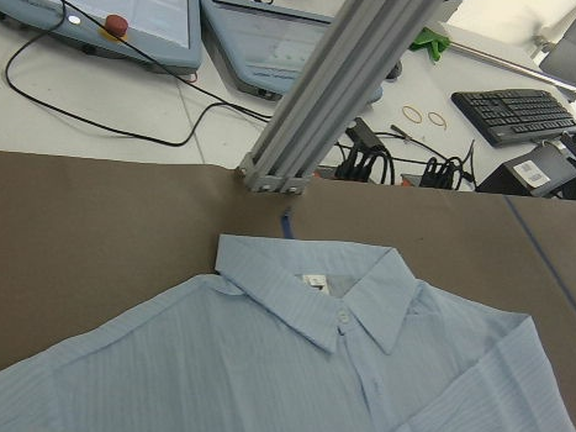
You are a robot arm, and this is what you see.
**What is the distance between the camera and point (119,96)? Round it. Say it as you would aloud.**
Seventy-two centimetres

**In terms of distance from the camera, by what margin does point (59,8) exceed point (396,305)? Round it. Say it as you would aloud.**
Sixteen centimetres

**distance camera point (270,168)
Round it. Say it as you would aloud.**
Fifty-four centimetres

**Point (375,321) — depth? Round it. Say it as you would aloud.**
Fifty-three centimetres

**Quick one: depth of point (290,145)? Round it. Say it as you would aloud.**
Fifty-three centimetres

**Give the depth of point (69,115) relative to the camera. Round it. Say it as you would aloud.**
Sixty-six centimetres

